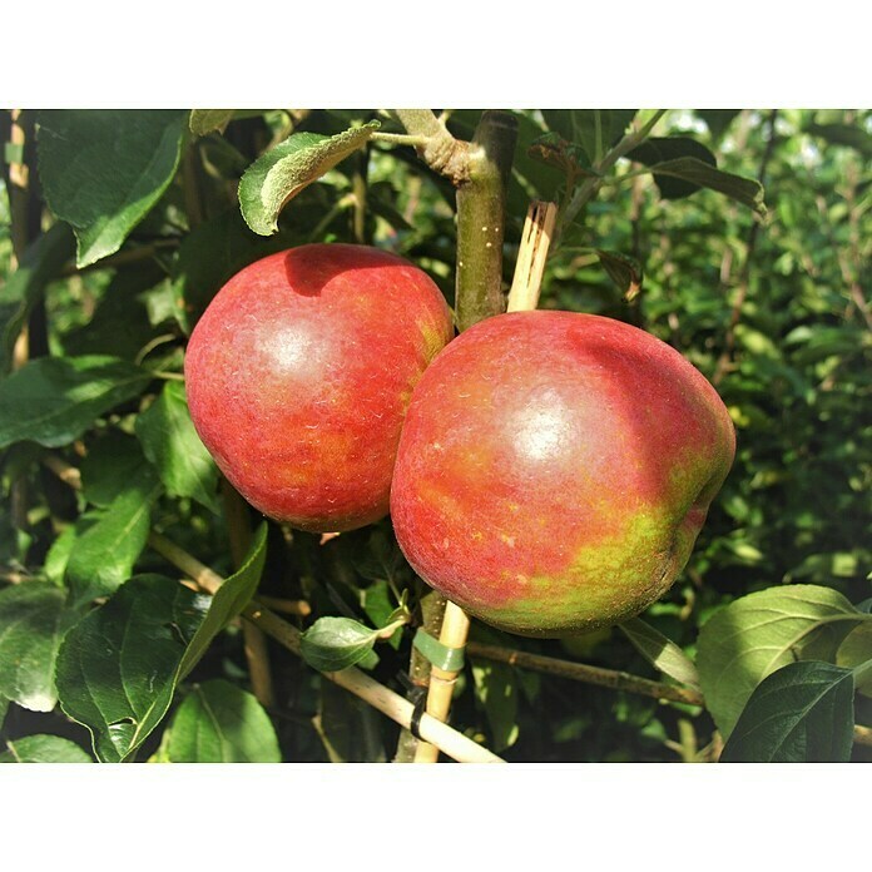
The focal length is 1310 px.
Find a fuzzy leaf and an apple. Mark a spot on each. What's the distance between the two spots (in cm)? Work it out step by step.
Fuzzy leaf: pixel (292, 172), depth ≈ 29.7 cm
Apple: pixel (556, 471), depth ≈ 28.8 cm
Difference across the image ≈ 9.0 cm
Depth difference = 29.7 − 28.8 = 0.9 cm
Total distance = √(difference across the image² + depth difference²) = √(9.0² + 0.9²) = 9.0 cm
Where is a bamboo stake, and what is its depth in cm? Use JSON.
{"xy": [516, 302], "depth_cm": 33.3}
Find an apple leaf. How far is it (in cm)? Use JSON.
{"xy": [144, 653], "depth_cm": 36.4}
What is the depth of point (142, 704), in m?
0.35
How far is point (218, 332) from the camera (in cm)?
32.3
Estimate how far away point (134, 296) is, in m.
0.46
